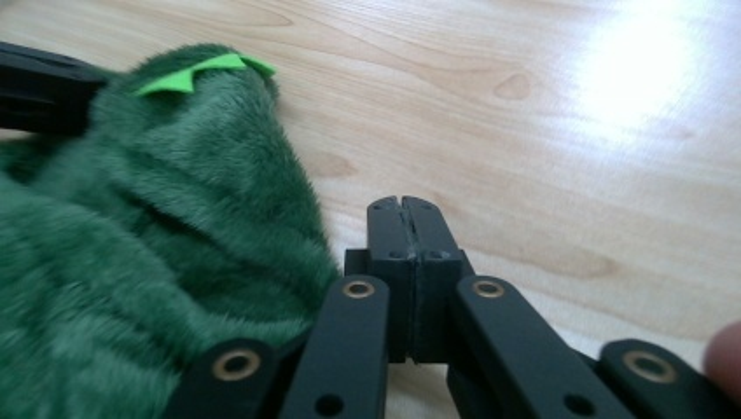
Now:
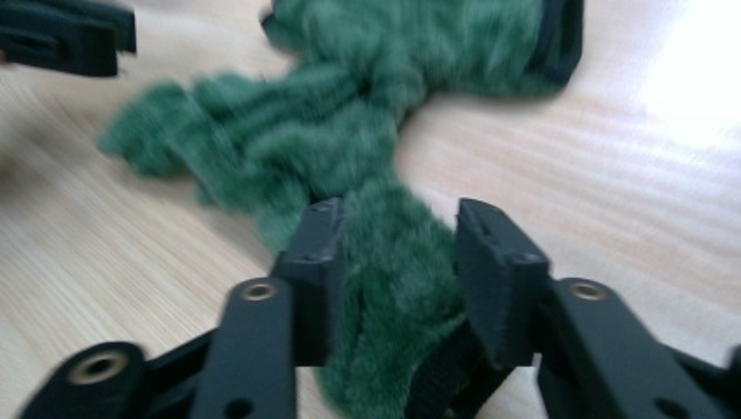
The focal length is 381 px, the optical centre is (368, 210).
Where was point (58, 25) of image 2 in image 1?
moved
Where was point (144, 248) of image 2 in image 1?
out of view
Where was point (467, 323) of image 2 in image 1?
moved
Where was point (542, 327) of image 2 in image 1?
on the gripper
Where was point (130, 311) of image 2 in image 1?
out of view
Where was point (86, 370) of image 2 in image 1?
on the gripper
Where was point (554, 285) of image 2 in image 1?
on the gripper
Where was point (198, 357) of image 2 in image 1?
on the gripper
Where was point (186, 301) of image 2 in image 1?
out of view
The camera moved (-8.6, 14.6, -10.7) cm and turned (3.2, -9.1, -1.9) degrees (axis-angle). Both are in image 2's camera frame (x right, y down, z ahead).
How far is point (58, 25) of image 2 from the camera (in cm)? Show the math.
Match in image 1: it moved, so can't triangulate
Depth ≈ 15.6 cm
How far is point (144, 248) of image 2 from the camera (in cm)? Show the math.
Match in image 1: out of view, so can't triangulate
Depth ≈ 17.9 cm
